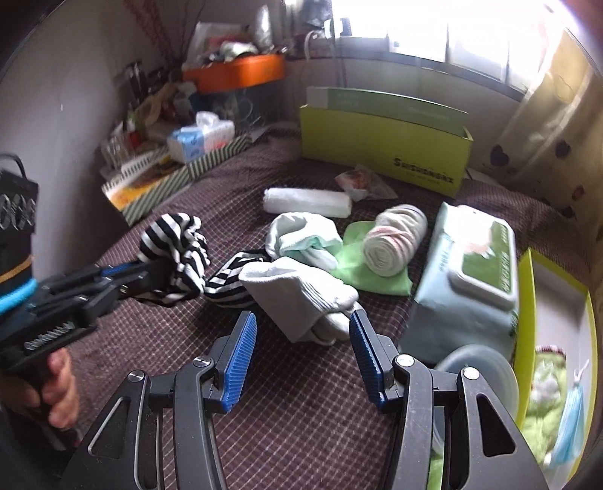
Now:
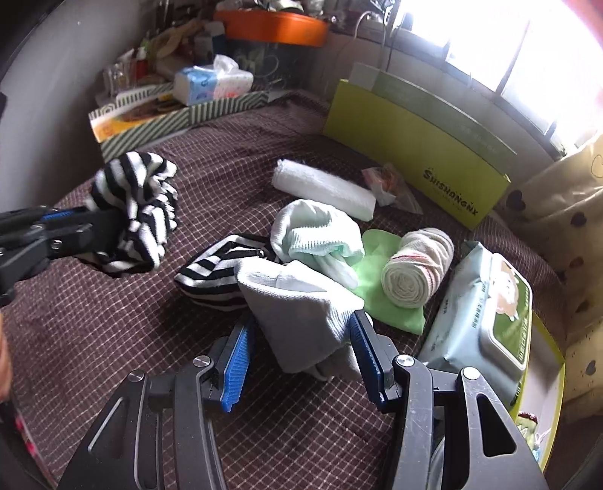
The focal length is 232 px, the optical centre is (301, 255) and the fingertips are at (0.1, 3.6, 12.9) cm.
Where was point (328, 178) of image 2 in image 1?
[306, 192]
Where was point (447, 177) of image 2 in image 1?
[414, 158]
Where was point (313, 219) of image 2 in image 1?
[294, 225]
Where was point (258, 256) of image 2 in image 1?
[257, 261]
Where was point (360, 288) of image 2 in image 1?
[345, 269]
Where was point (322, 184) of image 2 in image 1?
[302, 198]
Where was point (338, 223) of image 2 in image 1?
[313, 223]
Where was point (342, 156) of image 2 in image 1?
[320, 172]
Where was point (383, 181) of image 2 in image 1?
[352, 180]
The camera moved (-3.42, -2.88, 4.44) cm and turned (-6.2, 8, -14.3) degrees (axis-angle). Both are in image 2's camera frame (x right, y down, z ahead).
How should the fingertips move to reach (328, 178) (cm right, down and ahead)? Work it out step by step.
In image 1: (306, 192)
Lens distortion: small
Corrected for the turn = (306, 192) rotated by (6.2, -8, 14.3) degrees = (293, 163)
Disparity in x = 293 − 328 = -35 px
Pixels from centre = 293 − 301 = -8 px
Depth = (focal length × move right − pixels from centre × move ahead) / disparity = (232 × (-3.42) − (-8) × 4.44) / (-35) = (-793.44 − (-35.52)) / (-35) = -757.92 / (-35) = 21.7 cm
Right of the camera ≈ 2.7 cm
Down from the camera ≈ -7.6 cm
Offset = (right, down, depth) − fingertips = (2.7, -7.6, 21.7) − (0.1, 3.6, 12.9) = (2.6, -11.2, 8.8) cm
Is that point where the fingertips would close? no
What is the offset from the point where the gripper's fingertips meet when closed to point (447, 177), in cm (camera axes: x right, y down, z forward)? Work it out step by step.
In image 1: (414, 158)
Lens distortion: too large to triangulate
Depth ≈ 24.7 cm
Right of the camera ≈ 19.0 cm
Down from the camera ≈ -10.3 cm
Offset = (right, down, depth) − fingertips = (19.0, -10.3, 24.7) − (0.1, 3.6, 12.9) = (18.9, -13.9, 11.8) cm
Is that point where the fingertips would close? no
